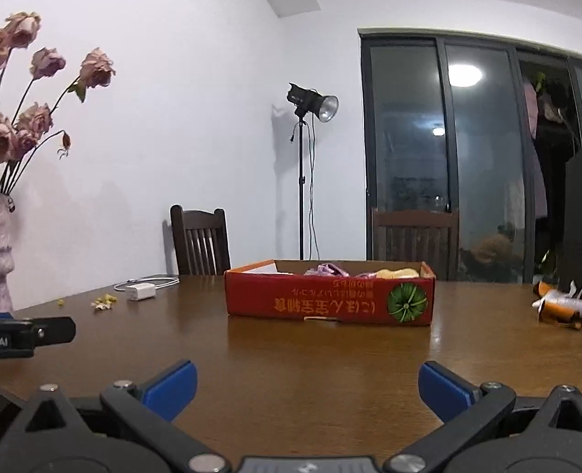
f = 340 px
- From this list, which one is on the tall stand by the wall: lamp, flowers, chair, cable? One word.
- Lamp
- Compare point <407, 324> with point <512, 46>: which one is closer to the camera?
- Weighing point <407, 324> against point <512, 46> for camera distance, the nearer is point <407, 324>.
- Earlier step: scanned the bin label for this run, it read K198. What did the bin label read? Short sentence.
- The bin label read K198.
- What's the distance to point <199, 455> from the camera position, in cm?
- The estimated depth of point <199, 455> from the camera is 5.5 centimetres.
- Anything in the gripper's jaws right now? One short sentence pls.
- No, the gripper is open and empty.
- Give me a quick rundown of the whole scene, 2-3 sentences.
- A brown wooden table fills the foreground, with a red open box upside down in print, a white adapter-like item with a cable, and a vase of faded pink flowers at the left. Behind it are dark wooden chairs, a studio-style lamp on a stand against a white wall, and dark-framed glass sliding doors.
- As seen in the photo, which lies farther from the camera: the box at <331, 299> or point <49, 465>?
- Comparing point <49, 465> and the box at <331, 299>, the more distant object is the box at <331, 299>.
